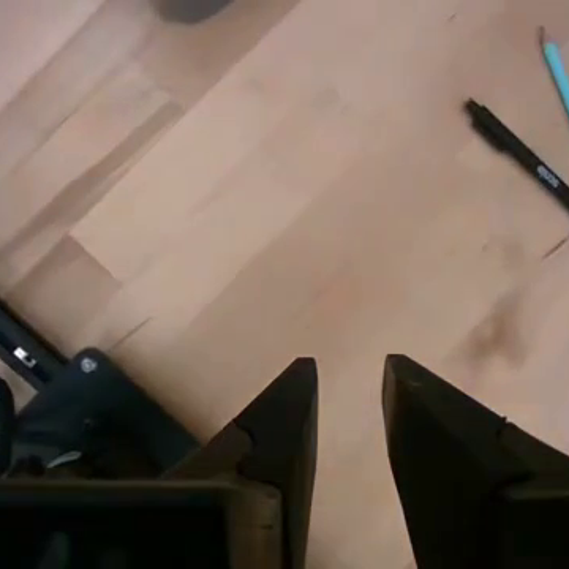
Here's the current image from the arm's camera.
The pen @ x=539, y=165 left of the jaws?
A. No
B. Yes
A

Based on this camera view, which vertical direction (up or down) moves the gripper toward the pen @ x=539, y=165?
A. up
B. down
A

